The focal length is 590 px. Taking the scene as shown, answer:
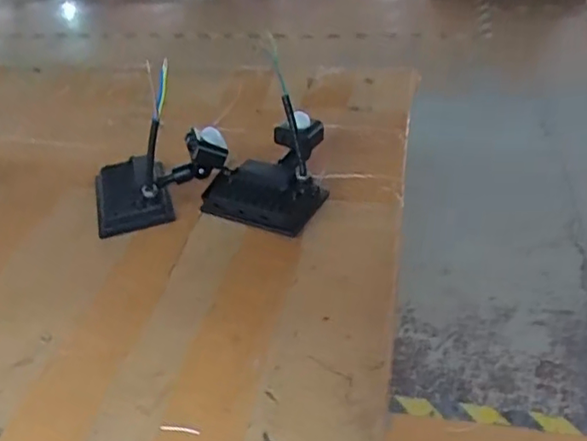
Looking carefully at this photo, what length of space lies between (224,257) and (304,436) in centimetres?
19.7

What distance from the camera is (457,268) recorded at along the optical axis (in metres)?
1.560

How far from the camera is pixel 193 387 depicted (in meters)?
0.426

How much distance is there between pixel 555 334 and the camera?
4.866ft

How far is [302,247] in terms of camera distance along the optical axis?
20.95 inches

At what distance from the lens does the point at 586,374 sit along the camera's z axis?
1.395 metres

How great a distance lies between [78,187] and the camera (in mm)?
648

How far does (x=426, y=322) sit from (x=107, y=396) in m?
1.201

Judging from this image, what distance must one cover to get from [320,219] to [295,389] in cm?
19.1

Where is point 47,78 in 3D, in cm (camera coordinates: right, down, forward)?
(-37.2, -21.5, 88.9)

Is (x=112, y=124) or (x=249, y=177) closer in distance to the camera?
(x=249, y=177)

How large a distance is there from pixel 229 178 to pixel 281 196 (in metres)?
0.070

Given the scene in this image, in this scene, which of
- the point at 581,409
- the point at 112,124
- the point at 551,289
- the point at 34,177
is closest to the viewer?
the point at 34,177

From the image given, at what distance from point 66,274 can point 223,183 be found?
174 mm

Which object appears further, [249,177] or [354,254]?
[249,177]

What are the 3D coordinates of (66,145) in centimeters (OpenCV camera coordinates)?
(-28.3, -9.3, 73.2)

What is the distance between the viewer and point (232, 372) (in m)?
0.433

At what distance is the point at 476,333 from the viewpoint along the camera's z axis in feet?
4.913

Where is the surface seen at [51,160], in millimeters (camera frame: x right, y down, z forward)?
(-290, -71, 705)

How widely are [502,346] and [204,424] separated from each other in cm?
122.2

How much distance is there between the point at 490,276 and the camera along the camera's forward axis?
1.587 metres

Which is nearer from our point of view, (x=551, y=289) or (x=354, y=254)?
(x=354, y=254)

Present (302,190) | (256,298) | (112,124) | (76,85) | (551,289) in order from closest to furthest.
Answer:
(256,298) < (302,190) < (112,124) < (76,85) < (551,289)
